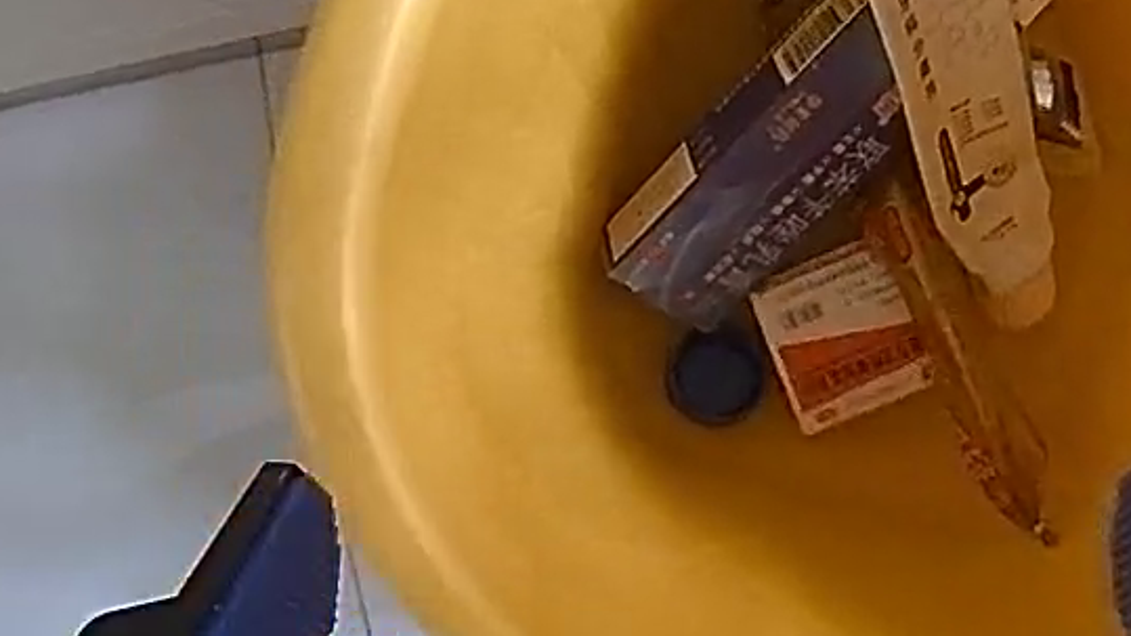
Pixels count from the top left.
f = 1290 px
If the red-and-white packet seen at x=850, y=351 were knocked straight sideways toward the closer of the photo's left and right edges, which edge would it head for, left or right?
right
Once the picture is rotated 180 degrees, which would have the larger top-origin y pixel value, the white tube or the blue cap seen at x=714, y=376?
the white tube
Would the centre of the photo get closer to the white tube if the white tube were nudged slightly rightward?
no
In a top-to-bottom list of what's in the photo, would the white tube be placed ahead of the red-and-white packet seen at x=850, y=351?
yes
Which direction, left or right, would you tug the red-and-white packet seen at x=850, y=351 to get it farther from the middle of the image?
right
